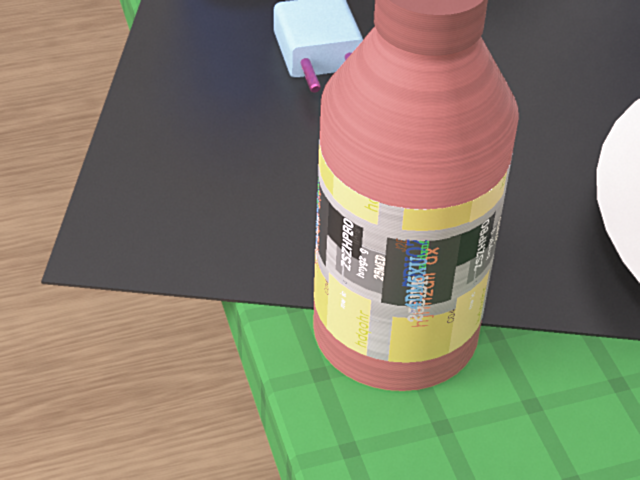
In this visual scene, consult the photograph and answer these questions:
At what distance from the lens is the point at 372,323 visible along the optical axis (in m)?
0.39

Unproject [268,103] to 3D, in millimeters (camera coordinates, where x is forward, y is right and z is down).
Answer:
(513, -21, -56)

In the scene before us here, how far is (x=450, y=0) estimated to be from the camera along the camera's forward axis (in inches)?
12.80

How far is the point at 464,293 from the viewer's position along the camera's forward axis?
0.39m

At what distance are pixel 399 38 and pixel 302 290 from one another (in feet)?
0.44

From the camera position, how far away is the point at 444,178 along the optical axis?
1.126ft

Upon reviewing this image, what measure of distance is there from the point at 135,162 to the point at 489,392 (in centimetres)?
16.8

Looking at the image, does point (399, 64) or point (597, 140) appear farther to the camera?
point (597, 140)

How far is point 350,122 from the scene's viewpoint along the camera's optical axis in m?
0.35

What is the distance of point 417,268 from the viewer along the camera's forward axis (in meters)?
0.37

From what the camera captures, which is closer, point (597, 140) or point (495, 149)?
point (495, 149)

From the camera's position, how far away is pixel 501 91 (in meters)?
0.35

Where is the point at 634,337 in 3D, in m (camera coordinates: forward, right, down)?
(0.429, 0.109, 0.034)

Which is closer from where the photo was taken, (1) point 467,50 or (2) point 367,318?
(1) point 467,50

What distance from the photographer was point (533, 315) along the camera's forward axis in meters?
0.43

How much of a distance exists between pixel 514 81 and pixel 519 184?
6.5 centimetres

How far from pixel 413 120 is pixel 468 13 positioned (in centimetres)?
3.3
